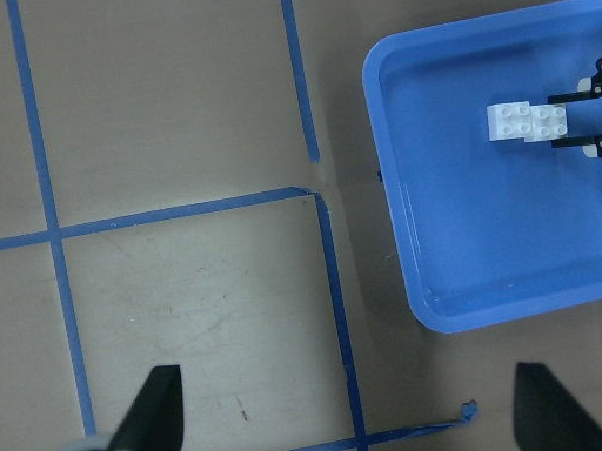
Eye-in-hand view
1. Along the approach axis only, how far from the fingertips to the tray at pixel <483, 254>? Roughly is fine.
Around 34 centimetres.
2. Could you work out how far sideways the hand has to go to line up with the tray at pixel <483, 254>? Roughly is fine.
Right by 15 centimetres.
